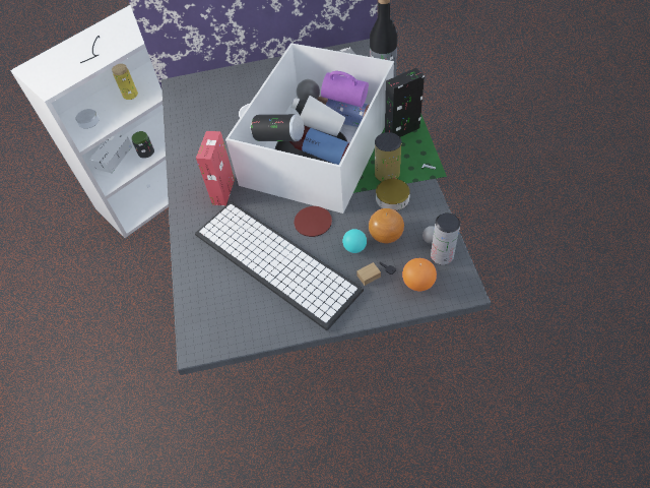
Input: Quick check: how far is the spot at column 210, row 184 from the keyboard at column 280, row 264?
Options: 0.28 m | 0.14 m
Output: 0.28 m
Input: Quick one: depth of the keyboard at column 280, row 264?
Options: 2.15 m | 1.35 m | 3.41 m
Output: 1.35 m
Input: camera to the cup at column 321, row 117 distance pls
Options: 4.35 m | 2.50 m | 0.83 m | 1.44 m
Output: 1.44 m
